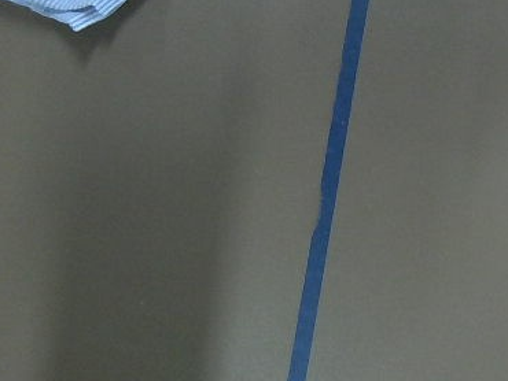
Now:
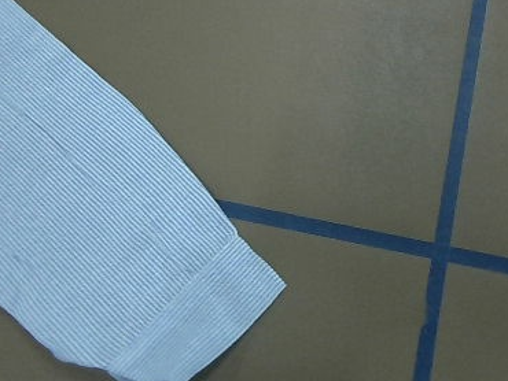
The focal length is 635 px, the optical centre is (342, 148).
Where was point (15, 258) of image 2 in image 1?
out of view
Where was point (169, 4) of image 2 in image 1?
out of view
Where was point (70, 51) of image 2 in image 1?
out of view
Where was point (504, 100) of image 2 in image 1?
out of view
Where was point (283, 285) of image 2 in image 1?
out of view
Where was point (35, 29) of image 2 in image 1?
out of view
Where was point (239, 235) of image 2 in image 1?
out of view
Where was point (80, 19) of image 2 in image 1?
out of view
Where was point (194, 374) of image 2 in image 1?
[121, 2]
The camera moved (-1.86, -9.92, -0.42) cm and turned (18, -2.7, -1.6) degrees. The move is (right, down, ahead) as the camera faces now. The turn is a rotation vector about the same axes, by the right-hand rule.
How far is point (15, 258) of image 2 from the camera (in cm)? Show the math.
Same point in image 1: out of view, so can't triangulate
Depth ≈ 38.7 cm
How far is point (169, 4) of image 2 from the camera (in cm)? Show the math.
Same point in image 1: out of view, so can't triangulate
Depth ≈ 44.7 cm
